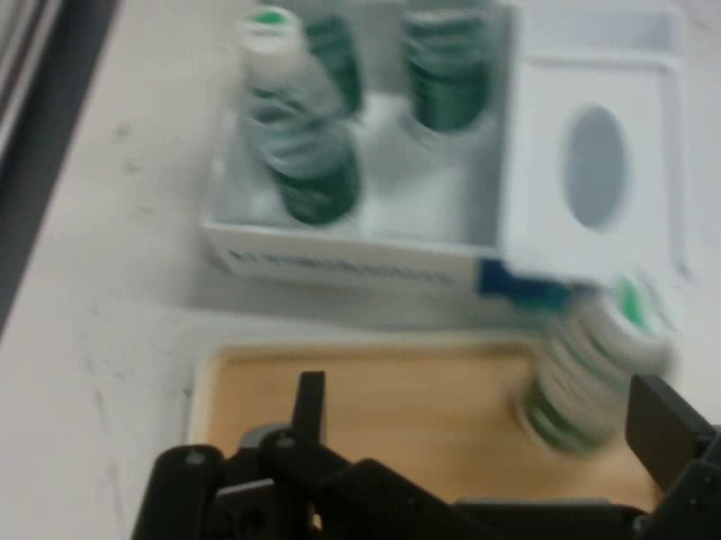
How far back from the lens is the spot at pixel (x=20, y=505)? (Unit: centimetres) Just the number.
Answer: 45.4
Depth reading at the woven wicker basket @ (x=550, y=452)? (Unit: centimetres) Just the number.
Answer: not in the image
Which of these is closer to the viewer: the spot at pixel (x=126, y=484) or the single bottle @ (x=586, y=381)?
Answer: single bottle @ (x=586, y=381)
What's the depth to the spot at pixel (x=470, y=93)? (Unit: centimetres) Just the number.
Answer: 46.0
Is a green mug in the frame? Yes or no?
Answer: no
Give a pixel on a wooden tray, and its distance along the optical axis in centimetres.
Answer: (x=394, y=405), 43.4 cm
